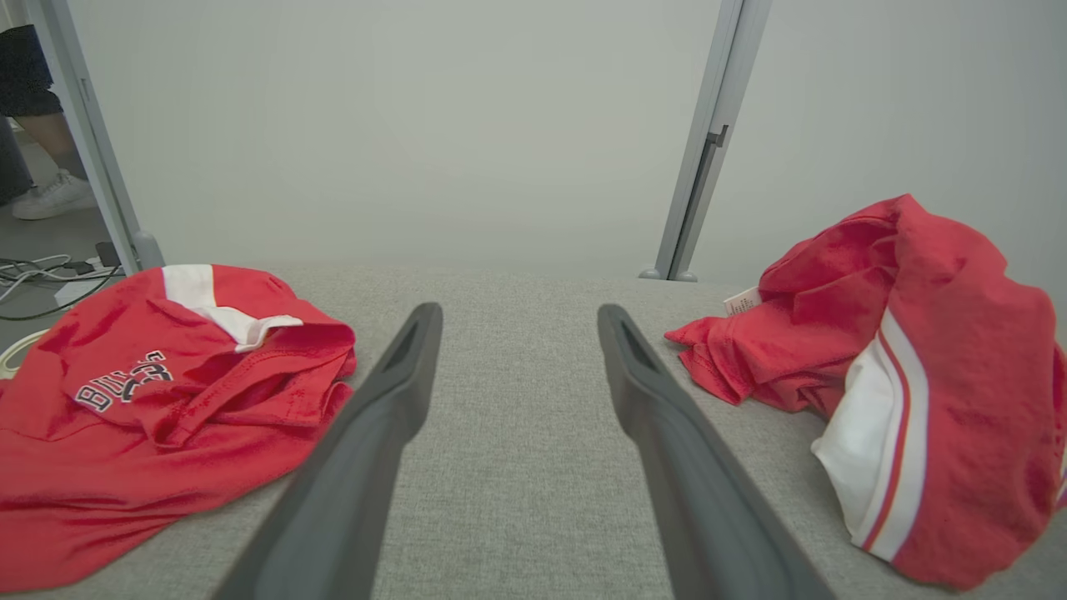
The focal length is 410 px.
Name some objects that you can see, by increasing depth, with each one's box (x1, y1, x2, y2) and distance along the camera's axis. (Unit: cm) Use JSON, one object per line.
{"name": "red jersey", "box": [666, 195, 1067, 589], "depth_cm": 19.8}
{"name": "red jersey", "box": [0, 265, 356, 592], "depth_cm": 21.5}

